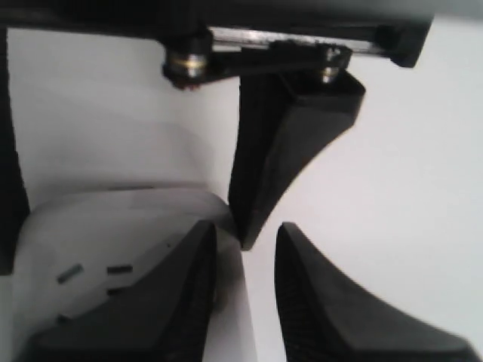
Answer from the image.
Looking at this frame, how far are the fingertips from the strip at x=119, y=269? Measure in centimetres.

3.9

